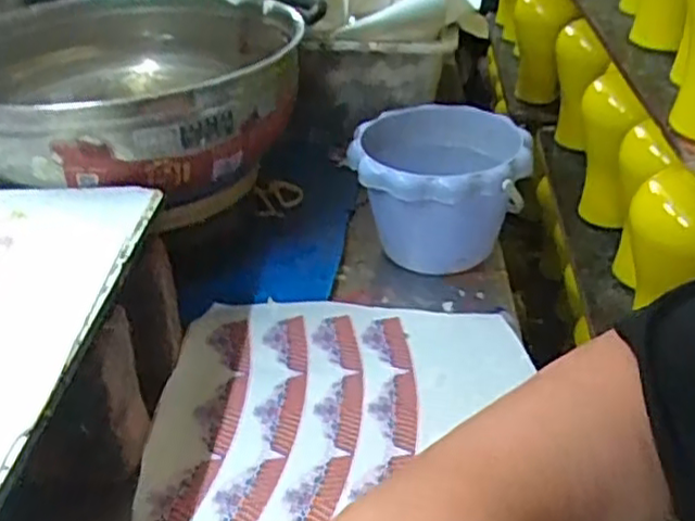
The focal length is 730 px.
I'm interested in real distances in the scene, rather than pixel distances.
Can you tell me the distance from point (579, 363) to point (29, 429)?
0.262 metres

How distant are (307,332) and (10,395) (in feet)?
0.908

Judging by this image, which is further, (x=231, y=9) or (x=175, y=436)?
(x=231, y=9)

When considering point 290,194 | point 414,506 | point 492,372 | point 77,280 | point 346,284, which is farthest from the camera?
point 290,194

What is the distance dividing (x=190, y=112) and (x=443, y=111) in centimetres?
28.7

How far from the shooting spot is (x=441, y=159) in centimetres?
74.1

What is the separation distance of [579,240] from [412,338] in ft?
1.215

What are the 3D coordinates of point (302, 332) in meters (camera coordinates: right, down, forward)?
(-0.037, 0.059, 0.604)

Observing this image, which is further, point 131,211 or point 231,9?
point 231,9

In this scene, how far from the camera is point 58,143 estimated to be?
20.38 inches

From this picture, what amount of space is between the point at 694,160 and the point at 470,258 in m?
0.222

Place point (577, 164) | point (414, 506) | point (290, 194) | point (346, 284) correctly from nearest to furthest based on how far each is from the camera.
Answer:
1. point (414, 506)
2. point (346, 284)
3. point (290, 194)
4. point (577, 164)

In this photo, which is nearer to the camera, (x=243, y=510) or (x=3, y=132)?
(x=243, y=510)

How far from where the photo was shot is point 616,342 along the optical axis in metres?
0.353

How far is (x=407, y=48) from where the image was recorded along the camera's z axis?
2.873 ft

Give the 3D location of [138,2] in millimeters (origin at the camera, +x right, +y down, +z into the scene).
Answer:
(-225, -277, 790)

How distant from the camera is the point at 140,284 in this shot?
1.607 feet

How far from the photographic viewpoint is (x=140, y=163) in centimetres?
54.1

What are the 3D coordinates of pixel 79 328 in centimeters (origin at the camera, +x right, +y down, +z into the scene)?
(-14.7, 3.7, 40.3)

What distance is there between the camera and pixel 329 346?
59.6 centimetres

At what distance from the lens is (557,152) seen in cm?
120.5

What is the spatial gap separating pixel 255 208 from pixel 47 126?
0.301 m

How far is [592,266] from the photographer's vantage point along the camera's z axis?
0.851 metres
